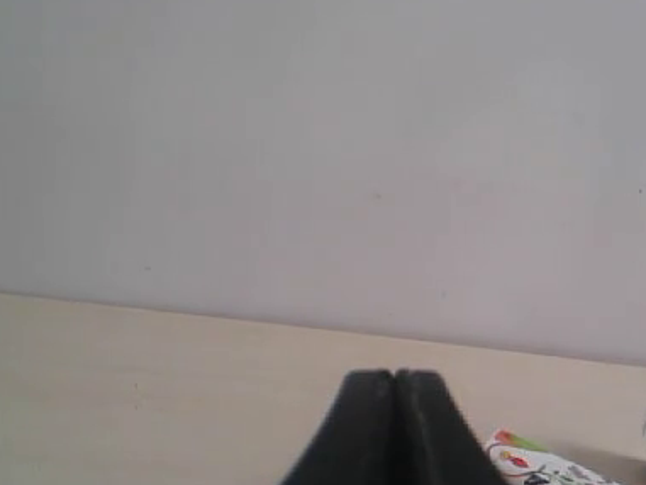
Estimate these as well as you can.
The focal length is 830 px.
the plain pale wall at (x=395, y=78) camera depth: 65.5 cm
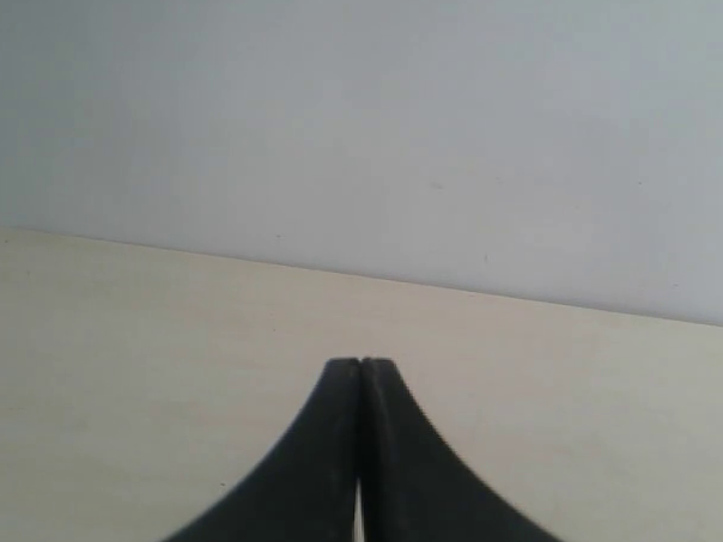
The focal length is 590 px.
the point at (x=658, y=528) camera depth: 42.6 cm
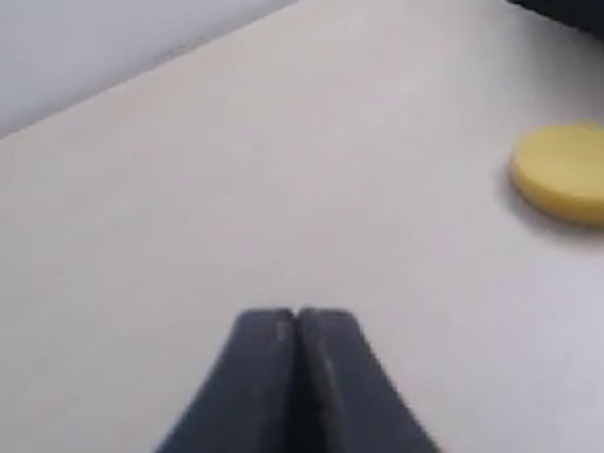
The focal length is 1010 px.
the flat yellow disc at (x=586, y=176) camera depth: 69.5 cm
